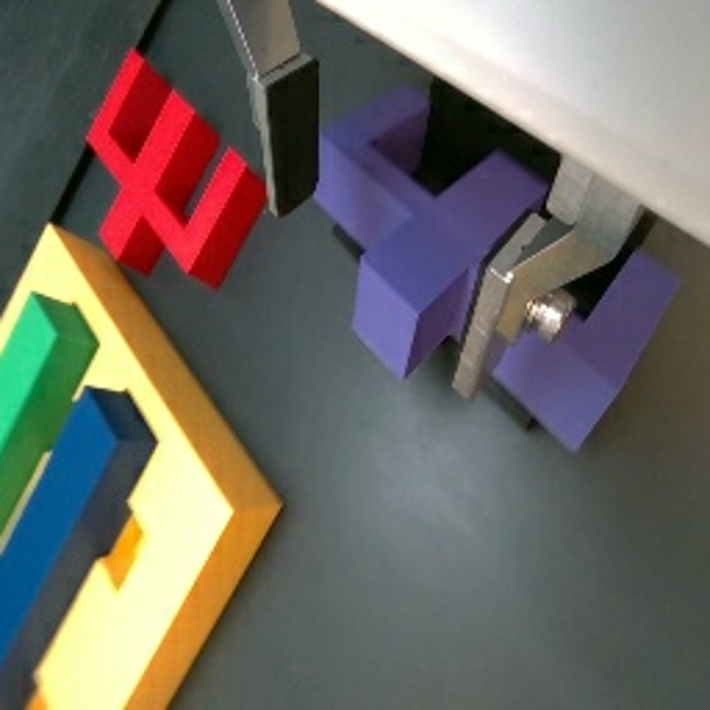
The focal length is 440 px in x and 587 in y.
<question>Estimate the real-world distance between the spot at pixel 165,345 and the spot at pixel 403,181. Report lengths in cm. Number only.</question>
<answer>20.2</answer>
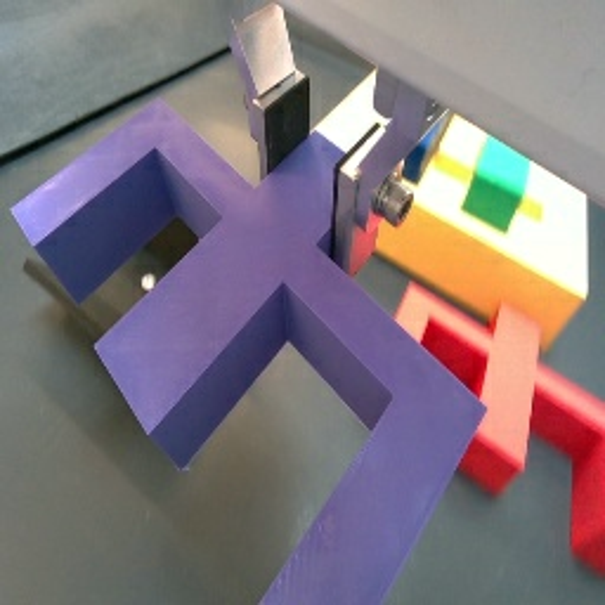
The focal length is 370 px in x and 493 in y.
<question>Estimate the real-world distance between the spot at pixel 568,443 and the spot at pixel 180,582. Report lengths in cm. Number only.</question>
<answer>25.0</answer>
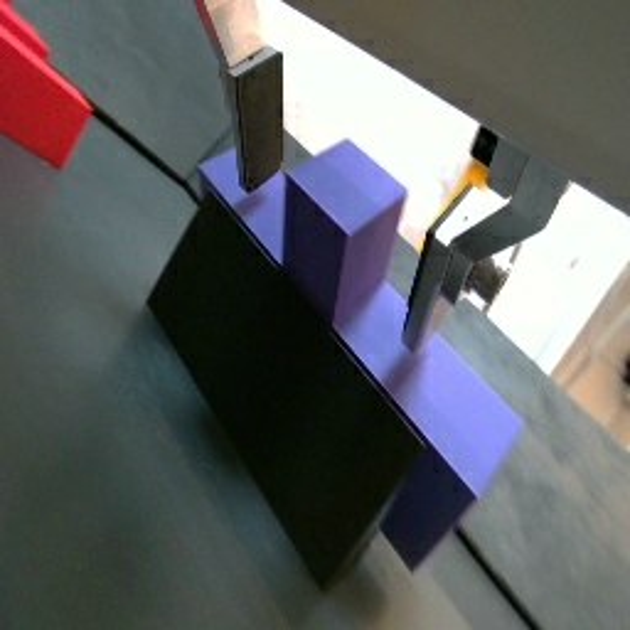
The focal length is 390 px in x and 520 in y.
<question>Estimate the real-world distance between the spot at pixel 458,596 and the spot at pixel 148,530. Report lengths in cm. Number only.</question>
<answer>19.5</answer>
